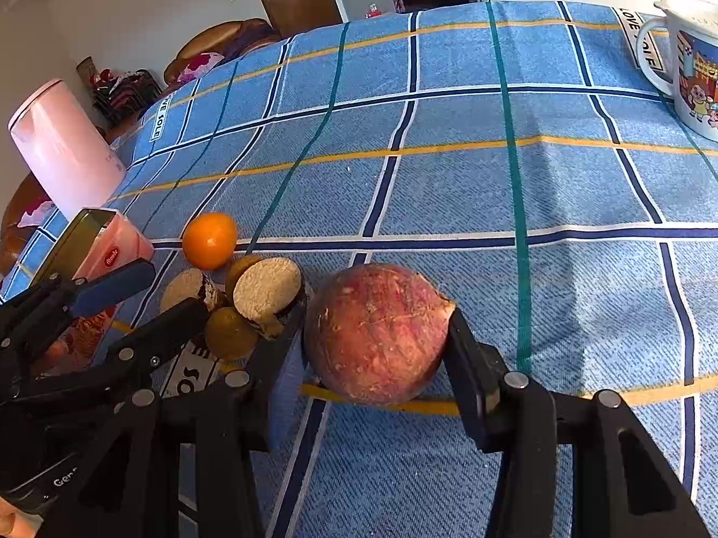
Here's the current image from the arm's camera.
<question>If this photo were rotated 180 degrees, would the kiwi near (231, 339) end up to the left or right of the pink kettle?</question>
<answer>left</answer>
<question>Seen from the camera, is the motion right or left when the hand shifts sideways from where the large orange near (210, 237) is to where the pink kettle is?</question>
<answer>left</answer>
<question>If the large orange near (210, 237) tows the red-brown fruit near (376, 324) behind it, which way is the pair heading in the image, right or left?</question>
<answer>left</answer>
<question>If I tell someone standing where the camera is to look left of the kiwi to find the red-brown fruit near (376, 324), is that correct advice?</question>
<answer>no</answer>
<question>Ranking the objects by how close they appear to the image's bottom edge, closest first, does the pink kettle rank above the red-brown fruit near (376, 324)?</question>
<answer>no</answer>
